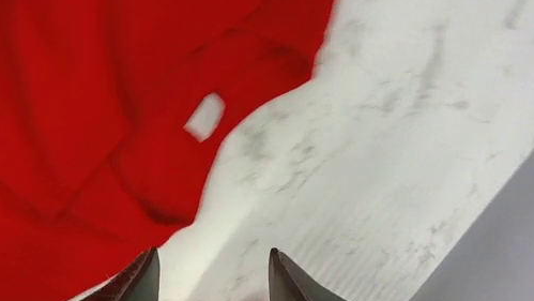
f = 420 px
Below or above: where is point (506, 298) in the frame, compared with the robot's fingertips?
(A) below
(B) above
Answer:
(A) below
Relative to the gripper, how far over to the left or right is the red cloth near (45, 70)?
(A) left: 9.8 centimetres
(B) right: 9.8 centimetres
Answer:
(A) left: 9.8 centimetres
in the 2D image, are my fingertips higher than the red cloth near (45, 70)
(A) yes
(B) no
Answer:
(B) no
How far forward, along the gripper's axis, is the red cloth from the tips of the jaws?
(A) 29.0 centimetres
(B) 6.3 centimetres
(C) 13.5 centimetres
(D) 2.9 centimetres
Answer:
(C) 13.5 centimetres
